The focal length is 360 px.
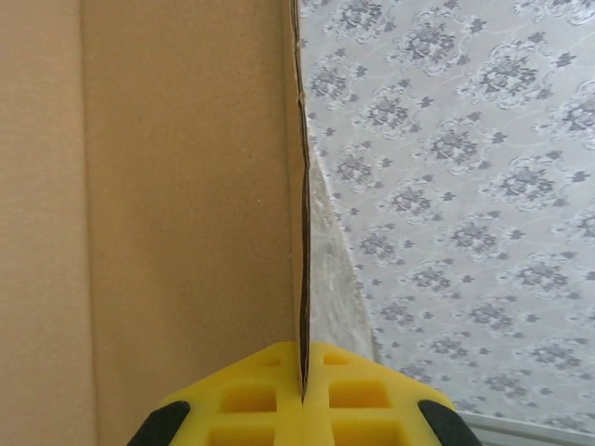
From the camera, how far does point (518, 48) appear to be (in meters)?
0.35

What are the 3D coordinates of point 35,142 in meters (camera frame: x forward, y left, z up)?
(0.202, 0.148, 0.045)

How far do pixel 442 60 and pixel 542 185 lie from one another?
0.566 ft

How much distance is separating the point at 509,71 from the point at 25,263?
43.5cm

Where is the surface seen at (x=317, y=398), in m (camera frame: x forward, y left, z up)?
(0.065, -0.003, -0.031)

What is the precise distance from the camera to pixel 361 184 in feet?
1.63

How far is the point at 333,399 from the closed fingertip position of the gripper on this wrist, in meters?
0.02

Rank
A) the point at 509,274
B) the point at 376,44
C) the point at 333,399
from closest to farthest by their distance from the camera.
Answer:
the point at 333,399 < the point at 376,44 < the point at 509,274

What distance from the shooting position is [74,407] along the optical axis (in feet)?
0.69

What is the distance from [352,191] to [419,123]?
128mm

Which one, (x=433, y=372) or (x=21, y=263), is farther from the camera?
(x=433, y=372)

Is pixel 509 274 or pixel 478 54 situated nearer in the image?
pixel 478 54

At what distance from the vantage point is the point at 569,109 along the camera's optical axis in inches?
13.80

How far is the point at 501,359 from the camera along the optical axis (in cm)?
49.3

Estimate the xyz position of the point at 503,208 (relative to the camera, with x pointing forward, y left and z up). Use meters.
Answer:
(0.417, -0.237, 0.017)

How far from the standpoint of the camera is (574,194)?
37.6 centimetres

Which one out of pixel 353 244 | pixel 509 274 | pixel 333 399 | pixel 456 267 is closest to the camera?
pixel 333 399

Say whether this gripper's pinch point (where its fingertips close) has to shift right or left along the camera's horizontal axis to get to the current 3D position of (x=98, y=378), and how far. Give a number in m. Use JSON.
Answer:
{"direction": "left", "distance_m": 0.121}

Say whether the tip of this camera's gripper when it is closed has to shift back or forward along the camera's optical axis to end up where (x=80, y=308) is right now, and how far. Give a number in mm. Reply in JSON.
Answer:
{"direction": "forward", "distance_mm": 120}

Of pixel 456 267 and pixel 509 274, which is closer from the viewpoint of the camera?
pixel 509 274

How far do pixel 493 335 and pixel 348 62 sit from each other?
40.5 centimetres

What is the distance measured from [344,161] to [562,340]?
13.89 inches

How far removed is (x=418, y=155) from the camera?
44.2cm

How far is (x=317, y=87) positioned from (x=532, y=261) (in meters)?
0.34

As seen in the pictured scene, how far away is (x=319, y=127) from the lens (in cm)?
49.3

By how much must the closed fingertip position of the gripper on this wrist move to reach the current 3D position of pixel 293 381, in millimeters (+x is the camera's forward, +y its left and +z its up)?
(-23, 2, 4)

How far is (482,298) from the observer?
473mm
